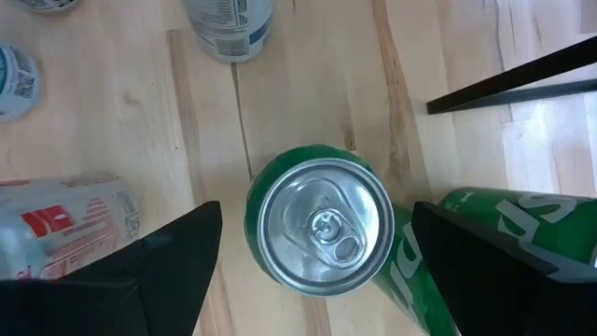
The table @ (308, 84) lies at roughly 238mm from the camera.
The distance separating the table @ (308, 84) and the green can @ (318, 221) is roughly 150mm.
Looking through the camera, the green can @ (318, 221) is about 115mm away.
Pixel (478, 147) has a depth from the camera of 257mm.
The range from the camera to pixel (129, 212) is 198mm.
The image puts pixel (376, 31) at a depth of 245mm.
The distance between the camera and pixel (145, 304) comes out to 61mm.
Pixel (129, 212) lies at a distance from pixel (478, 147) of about 275mm.
